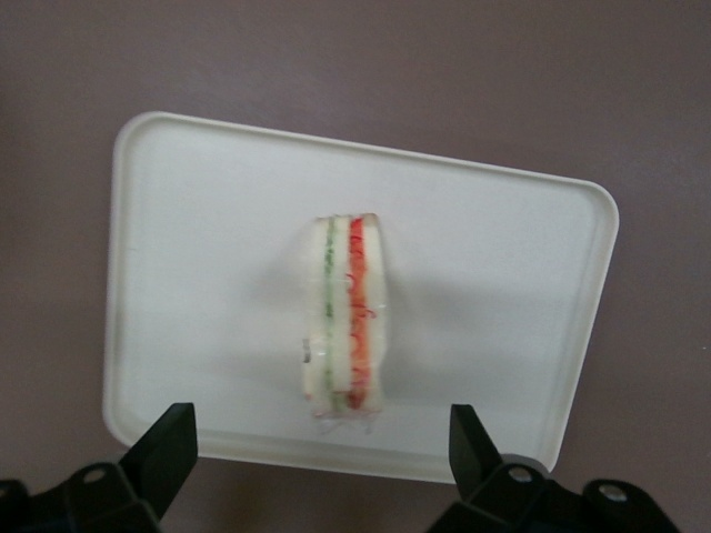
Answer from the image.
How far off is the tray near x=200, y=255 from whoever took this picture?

33.3 cm.

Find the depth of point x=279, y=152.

32.0 cm.

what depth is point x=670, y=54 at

31.8 cm.

